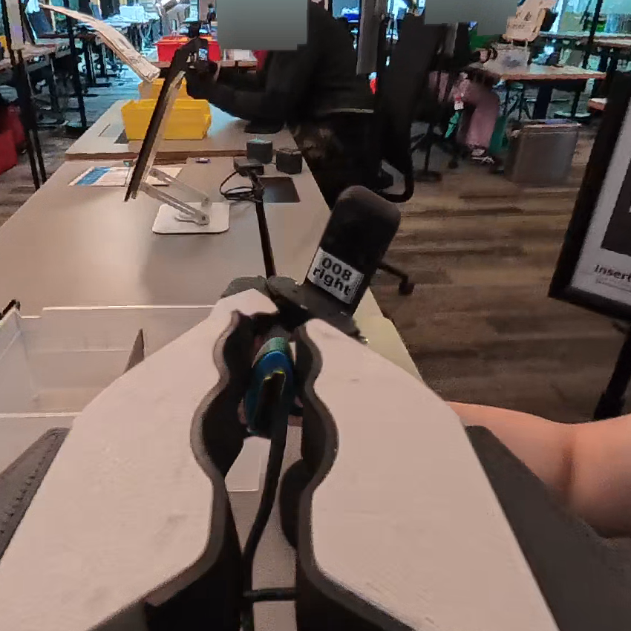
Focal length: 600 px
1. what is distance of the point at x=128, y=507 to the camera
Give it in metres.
0.077 metres
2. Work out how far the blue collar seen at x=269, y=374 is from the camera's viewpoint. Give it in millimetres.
126 millimetres
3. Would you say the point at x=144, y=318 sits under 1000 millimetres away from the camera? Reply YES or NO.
YES
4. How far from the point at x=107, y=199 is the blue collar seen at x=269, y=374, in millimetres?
1533 millimetres
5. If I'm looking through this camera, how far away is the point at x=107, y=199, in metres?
1.532 metres
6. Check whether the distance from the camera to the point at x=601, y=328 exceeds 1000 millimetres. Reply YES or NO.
YES
